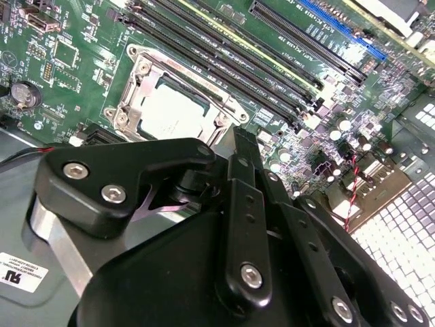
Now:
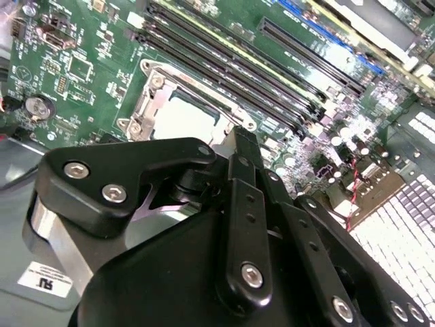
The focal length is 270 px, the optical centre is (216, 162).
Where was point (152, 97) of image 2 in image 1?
[139, 85]
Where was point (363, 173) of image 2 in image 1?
[365, 171]
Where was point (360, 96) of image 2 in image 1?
[361, 85]
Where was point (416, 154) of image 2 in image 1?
[424, 151]
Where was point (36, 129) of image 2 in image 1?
[23, 118]
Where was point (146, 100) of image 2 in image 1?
[132, 88]
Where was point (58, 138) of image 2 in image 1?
[44, 128]
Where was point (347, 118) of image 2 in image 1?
[348, 110]
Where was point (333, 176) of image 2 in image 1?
[332, 174]
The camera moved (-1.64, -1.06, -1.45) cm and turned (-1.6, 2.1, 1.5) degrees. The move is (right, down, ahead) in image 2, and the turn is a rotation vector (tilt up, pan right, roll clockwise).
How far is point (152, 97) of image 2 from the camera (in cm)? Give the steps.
In image 1: (139, 85)
Lens distortion: small
With the camera's turn undone = (139, 85) rotated by (1.6, -2.1, -1.5) degrees = (125, 78)
Shift in x = 125 − 152 = -27 px
Pixels from centre = 125 − 216 = -91 px
Depth = (focal length × move right − pixels from centre × move ahead) / shift = (270 × (-1.64) − (-91) × (-1.45)) / (-27) = (-442.8 − 131.95) / (-27) = -574.75 / (-27) = 21.3 cm
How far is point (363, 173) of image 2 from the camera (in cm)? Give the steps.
In image 1: (365, 171)
Lens distortion: small
With the camera's turn undone = (365, 171) rotated by (1.6, -2.1, -1.5) degrees = (352, 160)
Shift in y = 160 − 173 = -13 px
Pixels from centre = 160 − 162 = -2 px
Depth = (focal length × move down − pixels from centre × move ahead) / shift = (270 × (-1.06) − (-2) × (-1.45)) / (-13) = (-286.2 − 2.9) / (-13) = -289.1 / (-13) = 22.2 cm
